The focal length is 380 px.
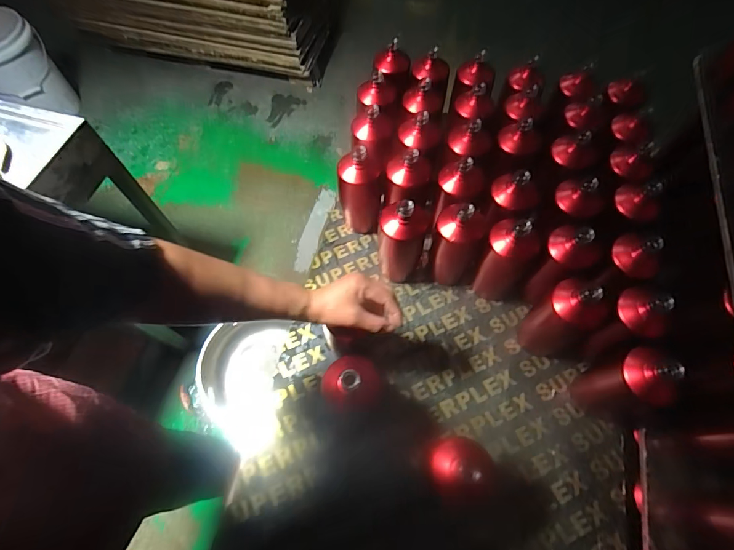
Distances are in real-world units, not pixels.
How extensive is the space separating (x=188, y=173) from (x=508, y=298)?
1321 millimetres

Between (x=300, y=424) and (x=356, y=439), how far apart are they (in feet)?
0.325

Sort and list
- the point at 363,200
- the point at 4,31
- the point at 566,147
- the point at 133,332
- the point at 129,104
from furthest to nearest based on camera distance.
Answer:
the point at 129,104 → the point at 4,31 → the point at 133,332 → the point at 363,200 → the point at 566,147

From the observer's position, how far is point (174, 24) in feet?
4.962

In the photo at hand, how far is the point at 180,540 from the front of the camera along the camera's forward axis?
100.3 centimetres

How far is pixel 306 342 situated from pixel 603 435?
526 mm

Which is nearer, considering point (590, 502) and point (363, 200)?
point (590, 502)

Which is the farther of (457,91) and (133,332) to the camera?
(133,332)

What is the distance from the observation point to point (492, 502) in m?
0.600

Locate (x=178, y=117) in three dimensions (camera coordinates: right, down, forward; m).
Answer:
(-0.795, -0.665, 1.611)

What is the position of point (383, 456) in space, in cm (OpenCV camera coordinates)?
(2.9, 30.8, 65.1)

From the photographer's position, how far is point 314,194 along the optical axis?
4.880 feet

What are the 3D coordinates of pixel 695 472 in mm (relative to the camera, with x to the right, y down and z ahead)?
(489, 294, 569)

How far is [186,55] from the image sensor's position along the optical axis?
1.623 m

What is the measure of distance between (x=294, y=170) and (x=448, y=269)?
1015 millimetres

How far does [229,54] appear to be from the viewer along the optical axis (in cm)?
157.9

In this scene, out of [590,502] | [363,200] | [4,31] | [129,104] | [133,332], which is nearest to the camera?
[590,502]

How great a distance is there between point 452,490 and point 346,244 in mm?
488

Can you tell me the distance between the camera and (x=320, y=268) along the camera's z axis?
2.577 ft

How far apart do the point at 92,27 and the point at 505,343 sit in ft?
6.728

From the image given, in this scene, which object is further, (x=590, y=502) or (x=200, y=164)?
(x=200, y=164)

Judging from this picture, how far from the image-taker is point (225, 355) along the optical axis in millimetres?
1127

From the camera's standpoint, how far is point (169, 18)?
1.491m
